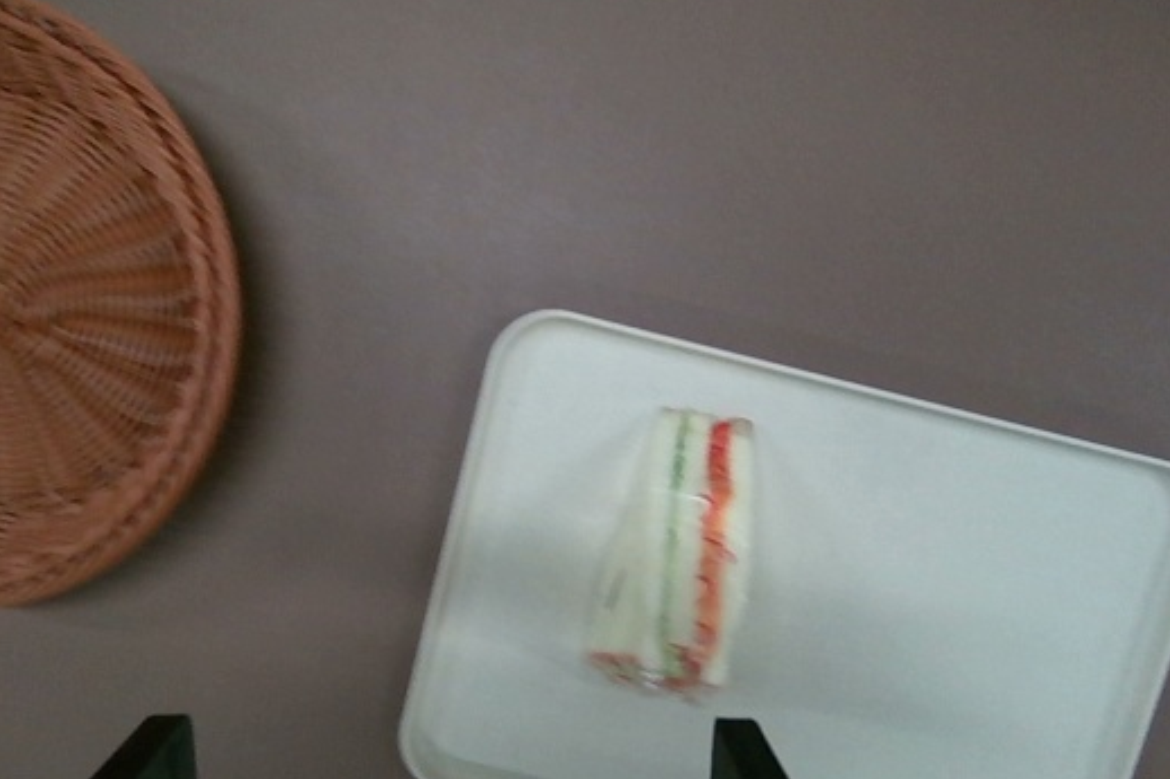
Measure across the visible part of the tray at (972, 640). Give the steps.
Actual size ≈ 38.2 cm
Edges: (446, 539), (1149, 715)
Apparent size = √((1149 − 446)² + (715 − 539)²) = 725 px
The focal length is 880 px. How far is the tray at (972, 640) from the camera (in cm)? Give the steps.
Distance from the camera = focal length × actual size ÷ apparent size = 880 × 38.2 ÷ 725 = 46.4 cm
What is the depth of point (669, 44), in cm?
43.7
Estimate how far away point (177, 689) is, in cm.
47.9
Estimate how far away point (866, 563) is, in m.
0.458
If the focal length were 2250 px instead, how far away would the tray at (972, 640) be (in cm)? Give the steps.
Distance from the camera = focal length × actual size ÷ apparent size = 2250 × 38.2 ÷ 725 = 118.6 cm
